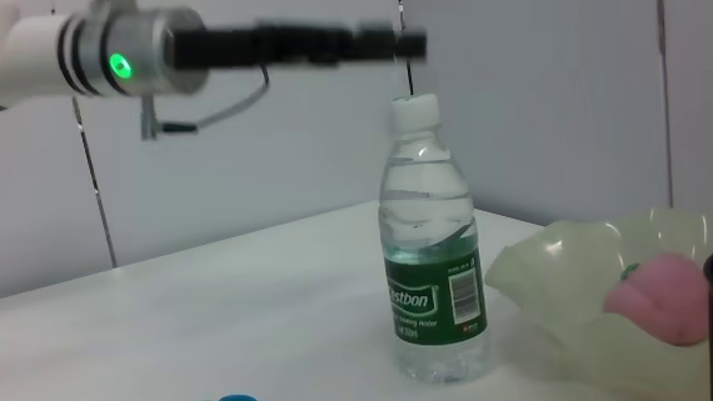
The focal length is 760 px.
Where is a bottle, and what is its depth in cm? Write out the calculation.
Pixel: (428, 225)
Edge pixels: (411, 98), (449, 381)
Size in the image = √((449 − 411)² + (381 − 98)²) = 286 px
Actual size ≈ 17.7 cm
Distance = focal length × actual size ÷ size in the image = 760 × 17.7 ÷ 286 = 47.0 cm
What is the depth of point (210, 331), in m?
0.627
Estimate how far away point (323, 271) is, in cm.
73.6
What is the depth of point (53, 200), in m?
0.846
